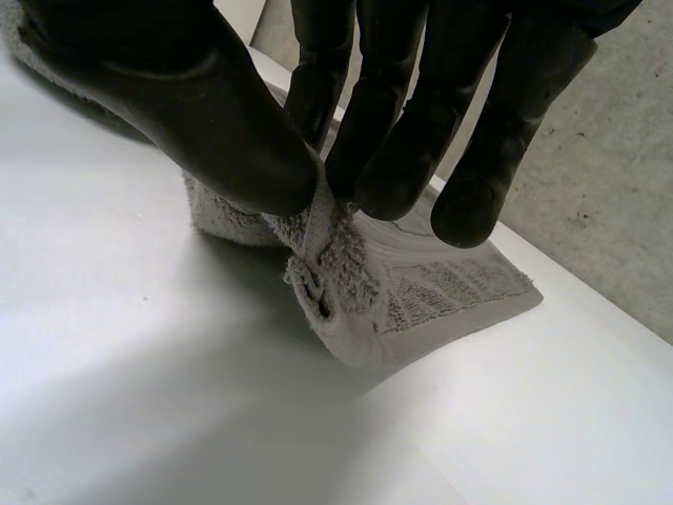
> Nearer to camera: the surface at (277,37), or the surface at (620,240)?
The surface at (620,240).
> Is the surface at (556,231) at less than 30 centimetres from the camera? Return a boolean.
False
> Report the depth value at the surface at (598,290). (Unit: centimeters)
59.6 centimetres.
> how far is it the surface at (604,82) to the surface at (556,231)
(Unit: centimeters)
21.5 centimetres.
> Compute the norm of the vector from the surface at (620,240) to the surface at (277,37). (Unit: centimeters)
77.5 centimetres.
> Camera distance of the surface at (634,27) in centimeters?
54.2 centimetres.
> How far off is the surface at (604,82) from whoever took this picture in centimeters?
56.8 centimetres.
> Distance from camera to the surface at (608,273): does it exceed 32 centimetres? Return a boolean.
True
